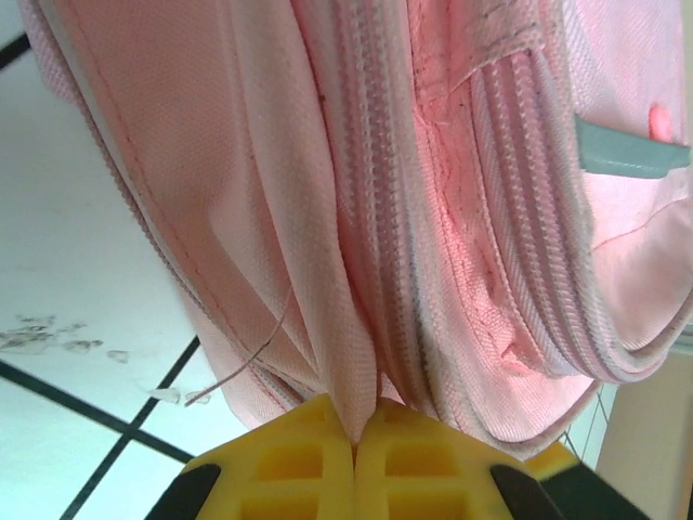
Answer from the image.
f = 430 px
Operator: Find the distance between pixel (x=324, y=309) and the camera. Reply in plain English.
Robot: The distance between the lens and pixel (x=324, y=309) is 7.3 centimeters.
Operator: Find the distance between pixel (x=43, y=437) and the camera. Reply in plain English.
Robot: The distance between the lens and pixel (x=43, y=437) is 12.8 centimeters.
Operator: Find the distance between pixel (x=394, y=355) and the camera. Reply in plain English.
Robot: The distance between the lens and pixel (x=394, y=355) is 8.0 centimeters.
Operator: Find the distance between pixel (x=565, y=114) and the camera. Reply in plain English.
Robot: The distance between the lens and pixel (x=565, y=114) is 7.8 centimeters.
